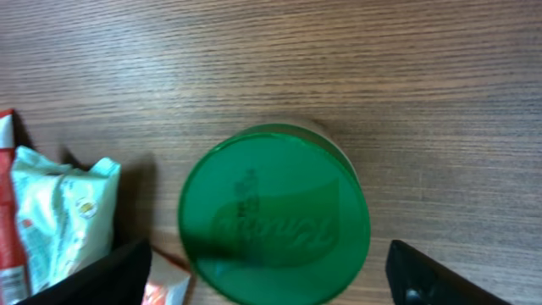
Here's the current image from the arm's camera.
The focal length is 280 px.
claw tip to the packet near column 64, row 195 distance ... 14cm
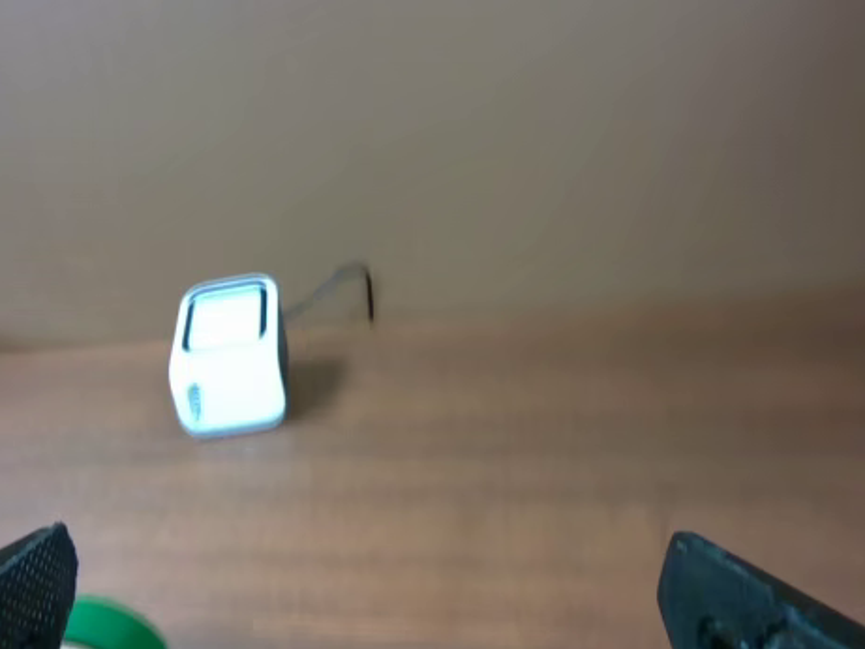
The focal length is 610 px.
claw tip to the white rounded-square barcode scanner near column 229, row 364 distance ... 40cm
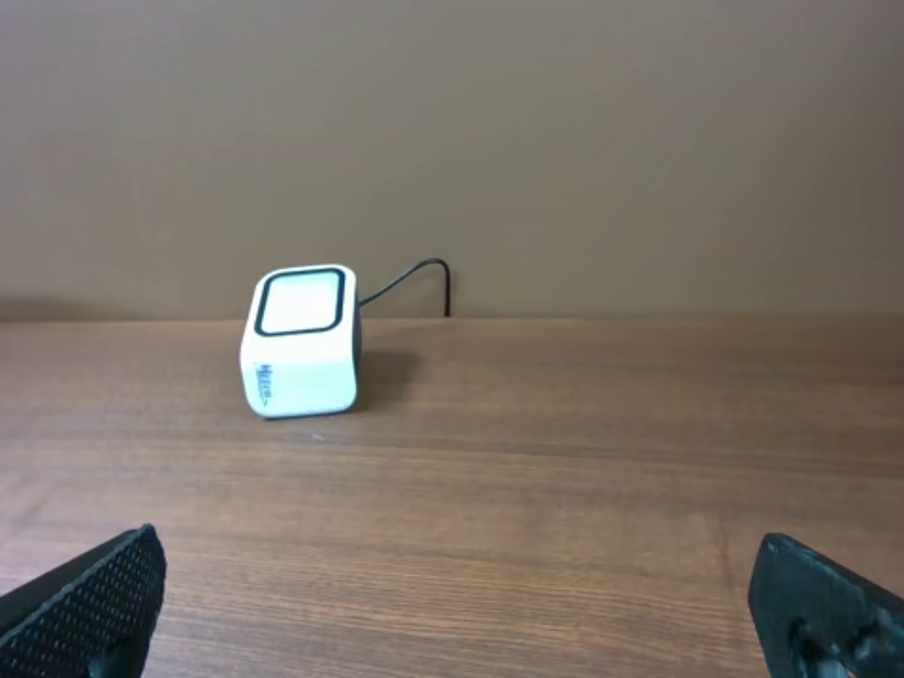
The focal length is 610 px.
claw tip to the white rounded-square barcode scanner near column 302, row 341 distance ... 41cm
